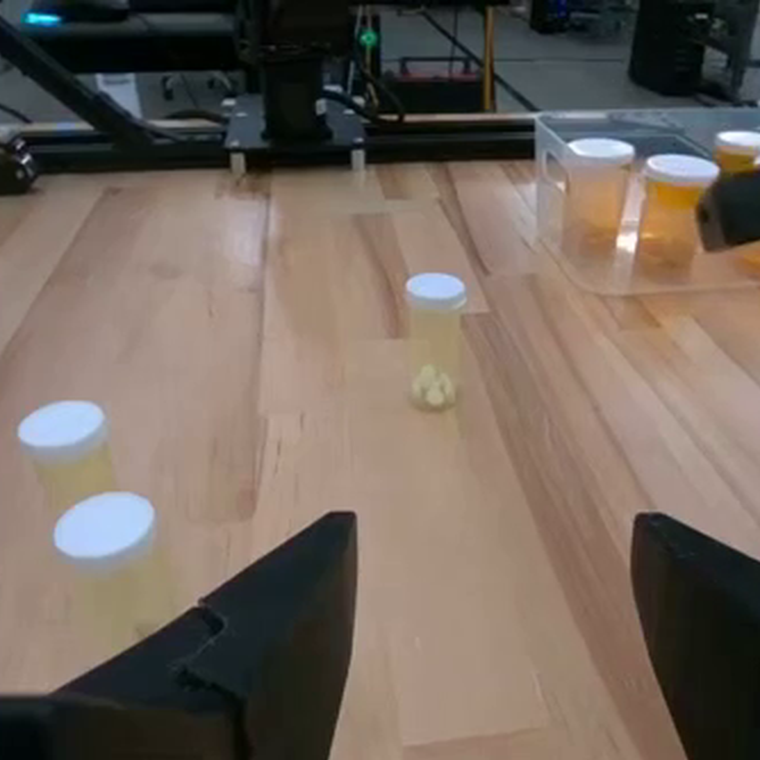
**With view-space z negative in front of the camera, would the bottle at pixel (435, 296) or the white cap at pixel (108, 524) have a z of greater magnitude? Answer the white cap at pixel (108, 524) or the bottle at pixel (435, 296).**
the bottle

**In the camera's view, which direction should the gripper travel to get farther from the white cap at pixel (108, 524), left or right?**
right

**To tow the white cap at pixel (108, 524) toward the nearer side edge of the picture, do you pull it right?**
no

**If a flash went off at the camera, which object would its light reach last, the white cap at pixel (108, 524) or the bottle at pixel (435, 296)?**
the bottle

